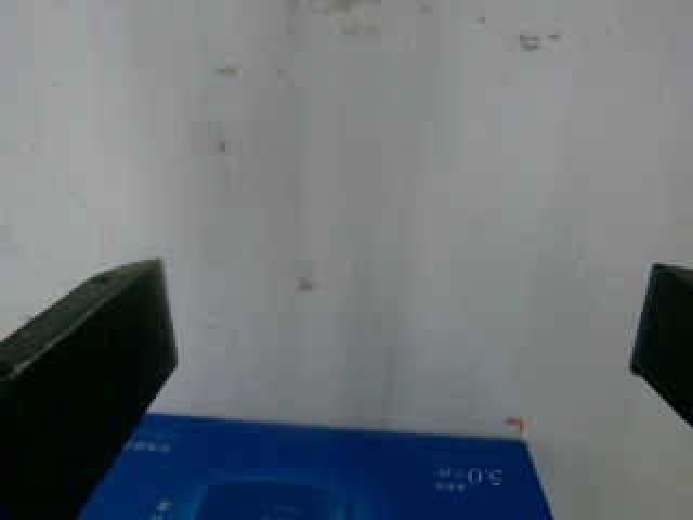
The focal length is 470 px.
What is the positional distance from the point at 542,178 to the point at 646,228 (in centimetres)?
5.4

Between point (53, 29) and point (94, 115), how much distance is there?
3.7cm

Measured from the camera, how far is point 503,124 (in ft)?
0.654

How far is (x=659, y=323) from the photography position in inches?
3.41

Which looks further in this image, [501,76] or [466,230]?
[466,230]

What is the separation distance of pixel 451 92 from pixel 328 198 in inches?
2.78

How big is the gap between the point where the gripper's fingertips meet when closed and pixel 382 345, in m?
0.134

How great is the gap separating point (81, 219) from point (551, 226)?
0.740ft

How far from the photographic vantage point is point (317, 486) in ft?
0.725

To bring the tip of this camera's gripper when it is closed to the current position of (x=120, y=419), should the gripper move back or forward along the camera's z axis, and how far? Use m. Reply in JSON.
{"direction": "back", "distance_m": 0.036}

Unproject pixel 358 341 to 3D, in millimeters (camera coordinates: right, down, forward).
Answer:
(6, 42, 242)

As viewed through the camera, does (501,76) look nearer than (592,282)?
Yes

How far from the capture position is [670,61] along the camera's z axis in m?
0.185

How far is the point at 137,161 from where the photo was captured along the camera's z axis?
220 mm

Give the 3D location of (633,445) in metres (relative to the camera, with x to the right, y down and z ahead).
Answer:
(0.156, 0.100, 0.250)

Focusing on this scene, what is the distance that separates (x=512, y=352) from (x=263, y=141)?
0.522ft

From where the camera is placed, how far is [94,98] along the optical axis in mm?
212

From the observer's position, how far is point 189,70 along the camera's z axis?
0.669 feet

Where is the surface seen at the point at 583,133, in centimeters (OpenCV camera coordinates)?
(10.1, -5.4, 19.7)

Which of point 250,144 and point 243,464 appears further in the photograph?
point 243,464

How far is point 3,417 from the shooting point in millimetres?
58

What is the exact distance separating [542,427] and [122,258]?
0.779ft

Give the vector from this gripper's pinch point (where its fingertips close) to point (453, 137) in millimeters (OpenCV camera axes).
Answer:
(35, -61, 90)

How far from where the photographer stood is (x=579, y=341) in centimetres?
23.1

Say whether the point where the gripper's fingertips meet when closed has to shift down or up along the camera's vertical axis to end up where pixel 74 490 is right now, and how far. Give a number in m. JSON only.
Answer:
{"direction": "down", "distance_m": 0.025}
